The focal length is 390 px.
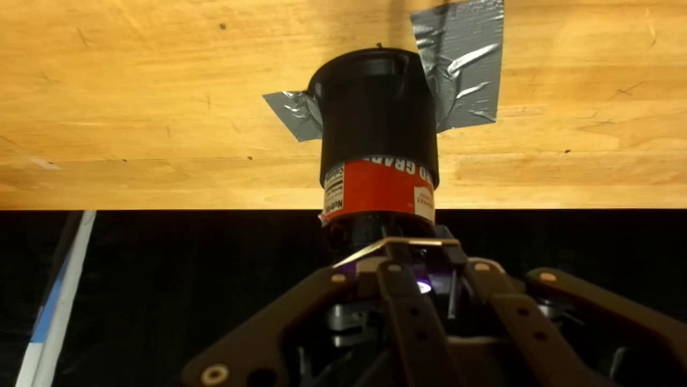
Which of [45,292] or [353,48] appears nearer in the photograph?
[353,48]

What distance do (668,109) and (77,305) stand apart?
0.979m

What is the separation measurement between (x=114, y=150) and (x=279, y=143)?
17.1 centimetres

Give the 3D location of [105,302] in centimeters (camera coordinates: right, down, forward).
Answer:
(-48.4, 21.7, 79.6)

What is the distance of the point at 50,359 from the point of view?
0.764 metres

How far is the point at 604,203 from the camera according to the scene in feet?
1.512

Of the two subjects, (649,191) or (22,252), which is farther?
(22,252)

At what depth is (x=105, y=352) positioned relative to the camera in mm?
762

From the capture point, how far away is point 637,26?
8.62 inches

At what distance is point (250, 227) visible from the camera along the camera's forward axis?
0.804 m

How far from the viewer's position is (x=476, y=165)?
0.385 metres

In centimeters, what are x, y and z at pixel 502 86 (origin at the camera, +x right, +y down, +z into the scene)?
(10.8, -7.5, 27.2)

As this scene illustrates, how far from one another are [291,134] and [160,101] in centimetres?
10.6

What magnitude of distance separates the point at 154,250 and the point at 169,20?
69.6cm

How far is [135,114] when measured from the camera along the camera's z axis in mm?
327

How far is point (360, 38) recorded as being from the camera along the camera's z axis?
23.8 centimetres
